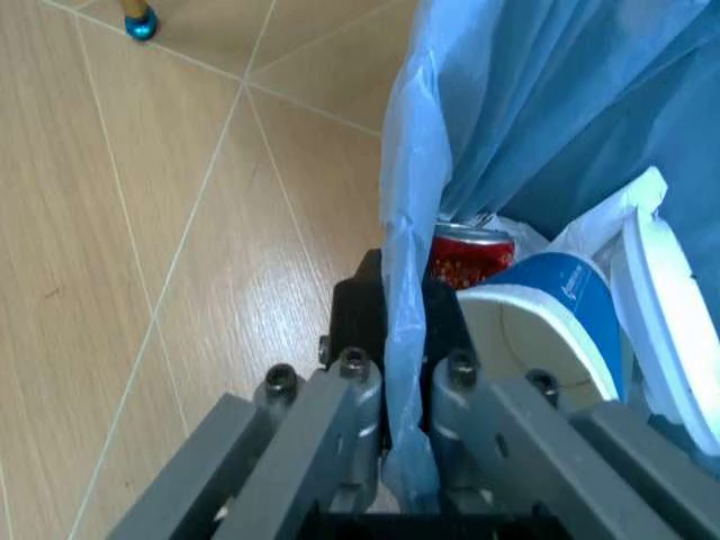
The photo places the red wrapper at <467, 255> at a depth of 206 mm.
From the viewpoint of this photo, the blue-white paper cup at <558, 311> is 108 mm away.
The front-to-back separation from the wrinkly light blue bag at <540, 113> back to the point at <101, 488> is 124 mm.
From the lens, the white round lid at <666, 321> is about 140 mm away.
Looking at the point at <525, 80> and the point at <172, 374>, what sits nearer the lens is the point at <525, 80>.
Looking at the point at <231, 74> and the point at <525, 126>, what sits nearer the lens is the point at <525, 126>.
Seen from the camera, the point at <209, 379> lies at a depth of 317 mm.
